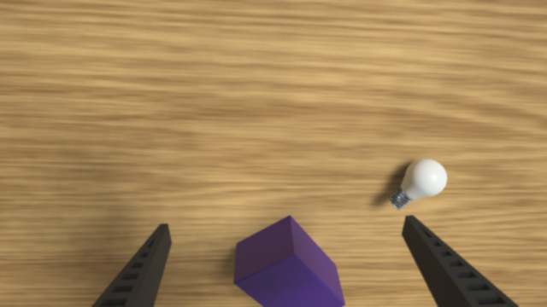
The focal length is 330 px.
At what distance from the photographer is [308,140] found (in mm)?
201

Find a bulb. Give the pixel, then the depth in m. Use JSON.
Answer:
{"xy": [419, 182], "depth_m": 0.196}

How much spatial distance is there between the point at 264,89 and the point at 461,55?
10.8cm

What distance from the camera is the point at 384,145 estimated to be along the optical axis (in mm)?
205

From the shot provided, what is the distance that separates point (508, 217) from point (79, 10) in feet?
1.004

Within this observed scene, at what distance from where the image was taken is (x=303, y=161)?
209 mm

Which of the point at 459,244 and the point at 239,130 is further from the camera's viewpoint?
the point at 459,244

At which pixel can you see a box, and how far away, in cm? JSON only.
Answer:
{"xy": [286, 269], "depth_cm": 21.0}

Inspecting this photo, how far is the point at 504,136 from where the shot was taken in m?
0.205

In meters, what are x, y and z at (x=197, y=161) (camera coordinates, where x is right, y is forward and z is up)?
(-0.048, 0.206, -0.005)

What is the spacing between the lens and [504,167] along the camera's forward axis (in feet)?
0.716

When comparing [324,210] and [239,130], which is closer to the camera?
[239,130]

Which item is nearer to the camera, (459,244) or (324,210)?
(324,210)

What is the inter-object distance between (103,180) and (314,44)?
15.6 centimetres

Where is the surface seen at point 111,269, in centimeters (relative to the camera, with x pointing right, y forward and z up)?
(-12.8, 25.8, -9.3)

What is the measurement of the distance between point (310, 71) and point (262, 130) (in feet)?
0.147

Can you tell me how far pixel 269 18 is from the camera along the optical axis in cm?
16.2

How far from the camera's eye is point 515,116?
197 millimetres

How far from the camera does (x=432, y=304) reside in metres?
0.301
